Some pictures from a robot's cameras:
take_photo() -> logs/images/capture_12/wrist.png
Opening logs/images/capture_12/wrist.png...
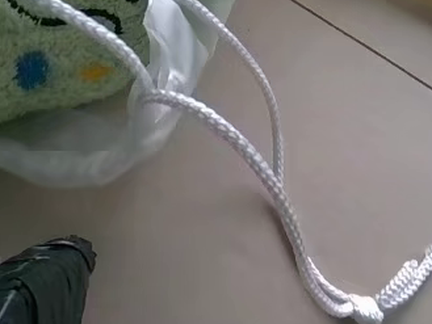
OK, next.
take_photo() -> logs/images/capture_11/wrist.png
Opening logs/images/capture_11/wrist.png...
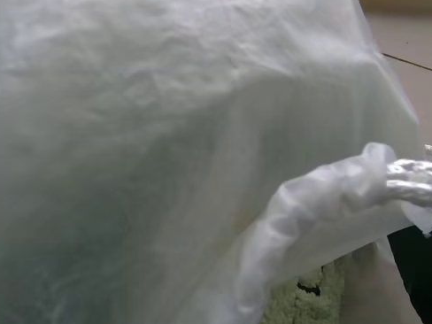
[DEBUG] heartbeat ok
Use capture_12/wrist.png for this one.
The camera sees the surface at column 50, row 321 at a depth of 3.0 inches.
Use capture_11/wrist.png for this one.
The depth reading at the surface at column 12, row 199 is 2.9 inches.
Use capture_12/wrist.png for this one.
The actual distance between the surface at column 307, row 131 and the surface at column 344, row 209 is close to 1.3 inches.
